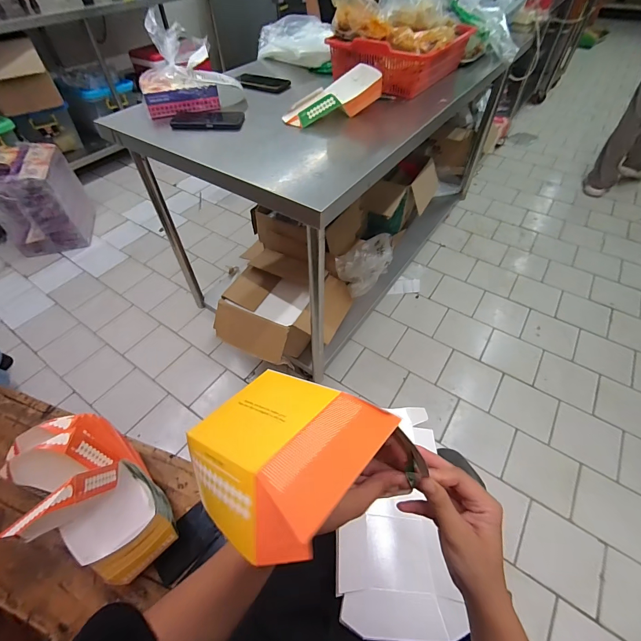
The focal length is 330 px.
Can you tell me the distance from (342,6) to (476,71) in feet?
1.989

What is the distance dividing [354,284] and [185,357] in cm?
80.9

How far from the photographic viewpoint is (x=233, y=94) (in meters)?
0.902

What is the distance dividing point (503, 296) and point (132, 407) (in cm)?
171.8

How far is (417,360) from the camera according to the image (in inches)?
54.62

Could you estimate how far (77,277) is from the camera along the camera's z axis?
1.751 meters

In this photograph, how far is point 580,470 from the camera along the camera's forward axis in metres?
1.119

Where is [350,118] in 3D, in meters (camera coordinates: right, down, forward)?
(0.074, -0.511, 0.840)

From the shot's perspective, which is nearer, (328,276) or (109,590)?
(109,590)

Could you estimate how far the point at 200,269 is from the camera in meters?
1.658

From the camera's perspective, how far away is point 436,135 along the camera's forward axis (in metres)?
1.976

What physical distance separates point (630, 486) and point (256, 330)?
51.24 inches

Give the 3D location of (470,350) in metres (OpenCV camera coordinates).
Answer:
(0.636, 0.127, 1.431)

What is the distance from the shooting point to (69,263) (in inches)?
71.33

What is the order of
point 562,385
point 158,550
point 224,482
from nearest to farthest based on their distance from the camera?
point 224,482 → point 158,550 → point 562,385

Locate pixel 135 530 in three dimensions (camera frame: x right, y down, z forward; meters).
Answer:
(-0.294, 0.332, 0.527)

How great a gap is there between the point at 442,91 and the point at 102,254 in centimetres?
184.1

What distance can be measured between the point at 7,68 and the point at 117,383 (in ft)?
6.601

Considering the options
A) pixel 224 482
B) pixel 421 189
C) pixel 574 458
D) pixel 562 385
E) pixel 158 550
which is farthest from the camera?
pixel 421 189

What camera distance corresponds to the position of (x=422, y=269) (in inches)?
68.91

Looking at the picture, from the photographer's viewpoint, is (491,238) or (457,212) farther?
(457,212)

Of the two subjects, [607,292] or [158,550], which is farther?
[607,292]

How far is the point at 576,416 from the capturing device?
1222 mm
